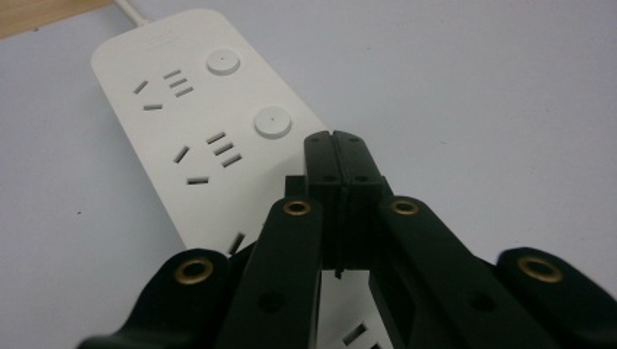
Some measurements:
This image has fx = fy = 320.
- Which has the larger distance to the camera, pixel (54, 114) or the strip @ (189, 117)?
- Pixel (54, 114)
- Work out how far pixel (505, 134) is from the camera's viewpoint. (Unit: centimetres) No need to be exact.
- 17 centimetres
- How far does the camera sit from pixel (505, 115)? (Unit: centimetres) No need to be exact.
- 18 centimetres
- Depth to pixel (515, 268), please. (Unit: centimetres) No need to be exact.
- 6 centimetres
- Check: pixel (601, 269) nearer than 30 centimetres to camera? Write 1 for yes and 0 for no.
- 1
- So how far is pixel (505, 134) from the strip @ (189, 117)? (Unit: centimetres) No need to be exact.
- 16 centimetres
